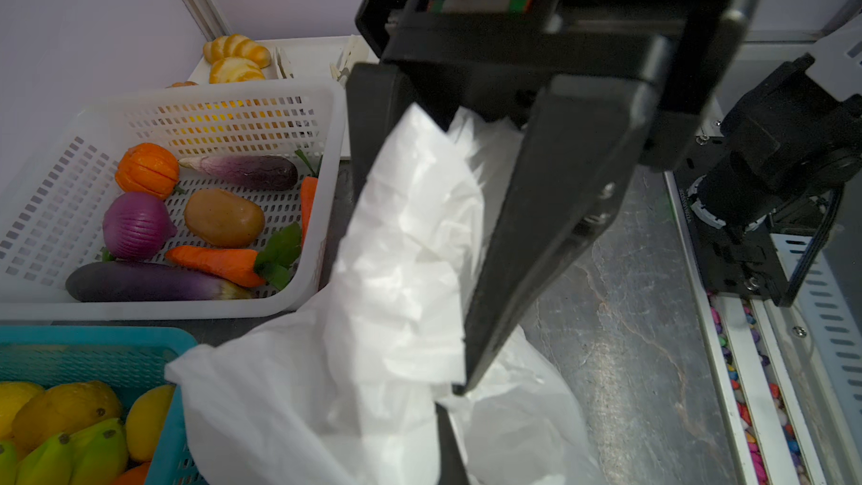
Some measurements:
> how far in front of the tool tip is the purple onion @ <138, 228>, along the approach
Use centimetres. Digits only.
26.5
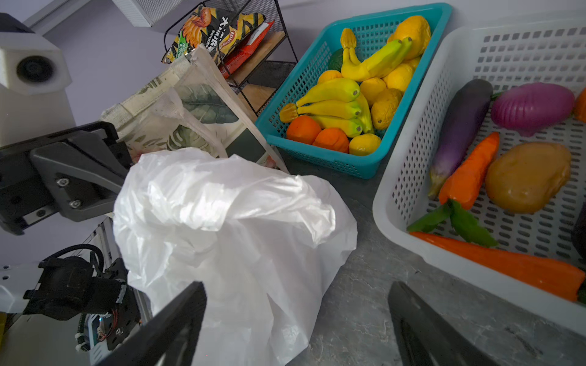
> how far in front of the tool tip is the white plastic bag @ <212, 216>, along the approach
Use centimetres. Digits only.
2.8
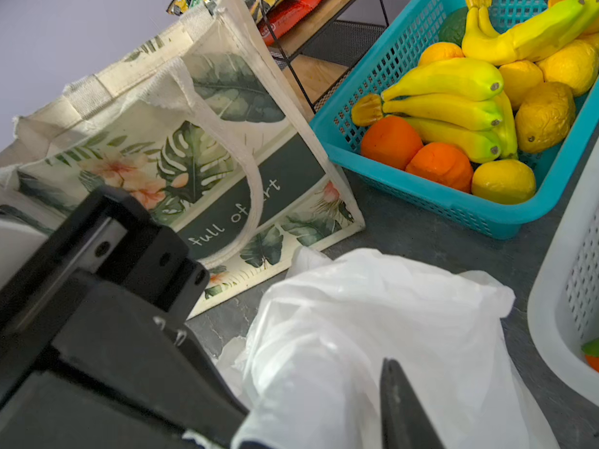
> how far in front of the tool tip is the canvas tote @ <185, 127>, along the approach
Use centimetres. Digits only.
19.1
